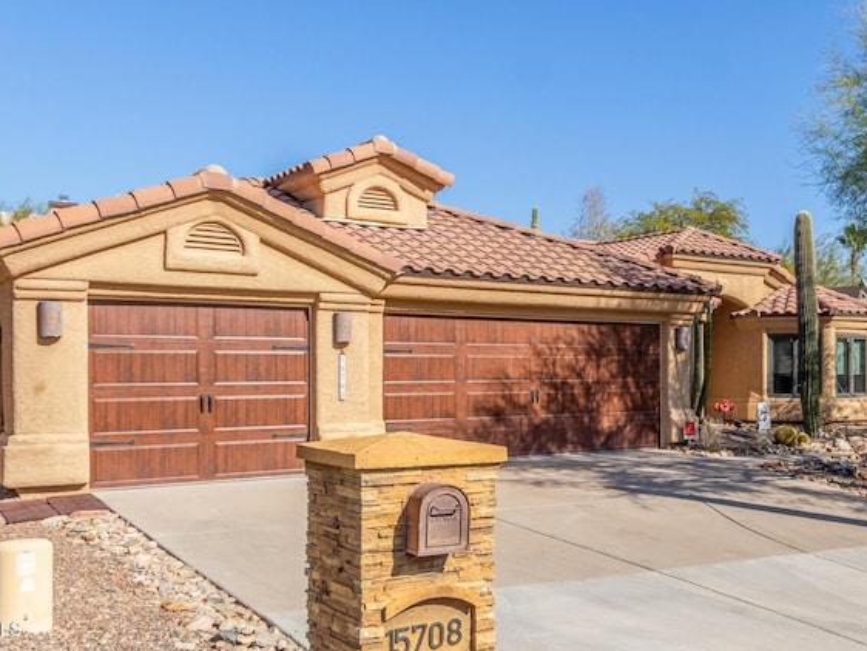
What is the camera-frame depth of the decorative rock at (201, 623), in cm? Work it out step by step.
Edge pixels: (185, 626), (213, 626)
True size across the view ≈ 18.7 cm
Apparent size = 213 − 185 = 28 px
Focal length ≈ 930 px
Depth = focal length × true size / apparent size = 930 × 18.7 / 28 = 621.1 cm
